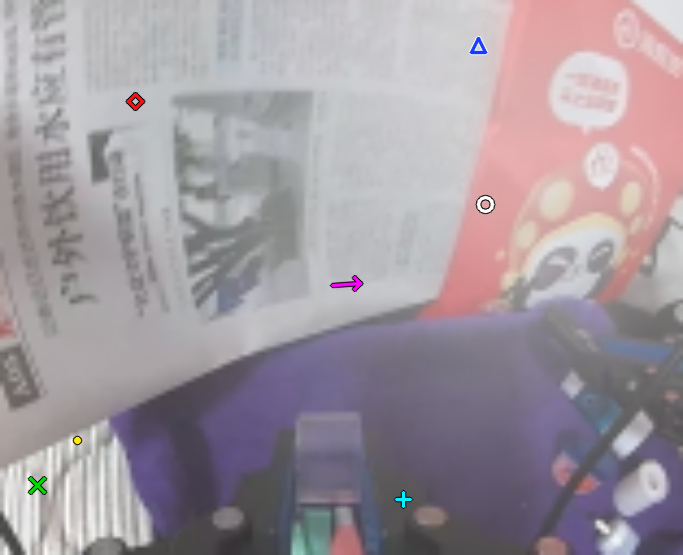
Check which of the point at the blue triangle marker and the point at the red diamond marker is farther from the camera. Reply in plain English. Of the pair the point at the blue triangle marker and the point at the red diamond marker, the one farther out is the point at the blue triangle marker.
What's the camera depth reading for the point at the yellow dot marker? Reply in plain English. From where the picture was taken, the point at the yellow dot marker is about 18.8 cm away.
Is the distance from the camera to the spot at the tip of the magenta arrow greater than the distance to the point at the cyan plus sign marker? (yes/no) yes
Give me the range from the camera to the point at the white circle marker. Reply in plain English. Measured from the camera, the point at the white circle marker is 22.1 cm away.
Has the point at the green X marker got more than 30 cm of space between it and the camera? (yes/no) no
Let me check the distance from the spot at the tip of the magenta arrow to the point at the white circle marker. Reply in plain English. Straight-line distance, the spot at the tip of the magenta arrow to the point at the white circle marker: 8.7 cm.
